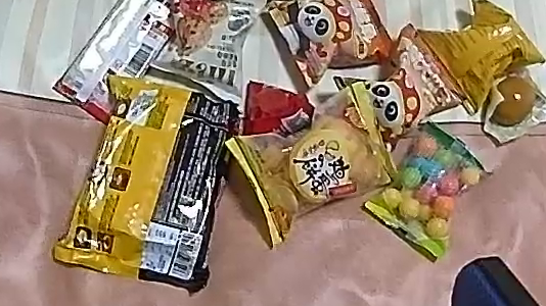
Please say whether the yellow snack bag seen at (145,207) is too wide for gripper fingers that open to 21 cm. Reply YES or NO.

NO

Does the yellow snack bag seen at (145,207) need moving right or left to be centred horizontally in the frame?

right

